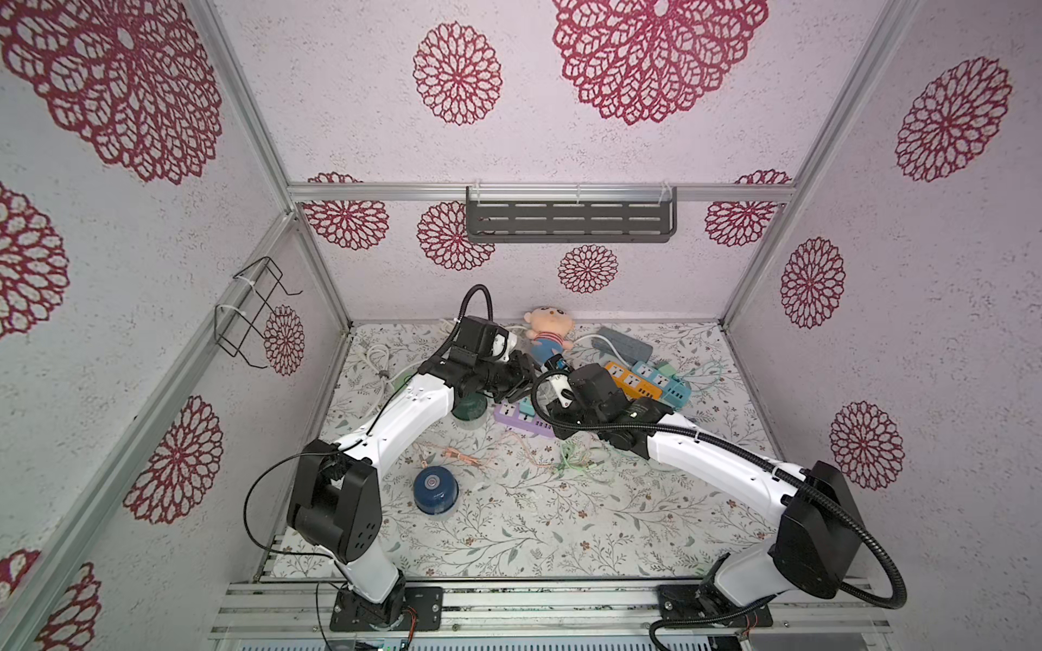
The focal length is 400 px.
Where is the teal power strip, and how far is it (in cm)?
(676, 392), 104.3 cm
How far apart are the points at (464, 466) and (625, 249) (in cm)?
70.6
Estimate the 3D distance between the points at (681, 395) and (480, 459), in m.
0.533
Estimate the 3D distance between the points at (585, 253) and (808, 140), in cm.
53.5
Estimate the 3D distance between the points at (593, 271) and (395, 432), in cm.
82.2
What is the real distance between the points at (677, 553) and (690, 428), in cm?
41.3
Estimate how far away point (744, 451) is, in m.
0.504
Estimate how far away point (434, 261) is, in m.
1.117
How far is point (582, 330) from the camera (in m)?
1.223
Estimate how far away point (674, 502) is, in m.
0.889
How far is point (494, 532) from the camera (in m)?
0.851
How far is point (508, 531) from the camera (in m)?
0.852
